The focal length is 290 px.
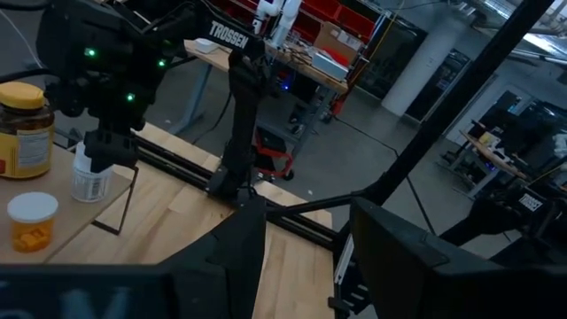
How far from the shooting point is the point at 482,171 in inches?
209.08

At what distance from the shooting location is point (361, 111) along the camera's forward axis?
6062mm

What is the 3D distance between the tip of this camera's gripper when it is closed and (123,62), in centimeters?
31.1

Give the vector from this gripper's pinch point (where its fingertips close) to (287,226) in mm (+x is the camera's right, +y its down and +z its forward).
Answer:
(-4, 172, 747)

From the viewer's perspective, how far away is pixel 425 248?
66 mm

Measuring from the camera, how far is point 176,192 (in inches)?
30.24

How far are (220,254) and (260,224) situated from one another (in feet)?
0.090

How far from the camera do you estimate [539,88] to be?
5280mm

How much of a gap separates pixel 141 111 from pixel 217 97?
3.230 m

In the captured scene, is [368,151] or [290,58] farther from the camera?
[368,151]

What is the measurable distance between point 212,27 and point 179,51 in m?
0.063

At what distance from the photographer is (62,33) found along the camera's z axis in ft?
0.927

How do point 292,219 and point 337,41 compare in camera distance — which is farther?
point 337,41

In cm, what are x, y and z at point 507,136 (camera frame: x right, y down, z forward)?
(413.7, -49.1, 529.4)

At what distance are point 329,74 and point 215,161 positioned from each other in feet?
5.569

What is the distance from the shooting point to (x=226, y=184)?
2.666 feet

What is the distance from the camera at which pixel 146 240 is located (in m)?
0.615

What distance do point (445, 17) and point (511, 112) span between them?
2216mm

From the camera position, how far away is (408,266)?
0.219 ft

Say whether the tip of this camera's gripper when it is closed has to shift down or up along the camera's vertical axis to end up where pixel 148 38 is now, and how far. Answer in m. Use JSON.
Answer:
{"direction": "up", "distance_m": 0.160}

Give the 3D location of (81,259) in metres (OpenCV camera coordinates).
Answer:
(-0.374, 0.178, 0.523)

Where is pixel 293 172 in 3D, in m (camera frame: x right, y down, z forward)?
(0.087, 0.103, 2.978)

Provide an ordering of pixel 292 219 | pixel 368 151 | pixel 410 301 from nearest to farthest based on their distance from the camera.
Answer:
pixel 410 301 → pixel 292 219 → pixel 368 151

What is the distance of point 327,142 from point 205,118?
184.3 cm

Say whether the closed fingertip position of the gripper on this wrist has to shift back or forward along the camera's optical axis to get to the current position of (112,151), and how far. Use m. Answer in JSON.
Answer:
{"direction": "forward", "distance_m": 0.232}

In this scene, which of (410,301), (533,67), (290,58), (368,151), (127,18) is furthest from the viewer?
(533,67)

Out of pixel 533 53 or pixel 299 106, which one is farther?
pixel 533 53
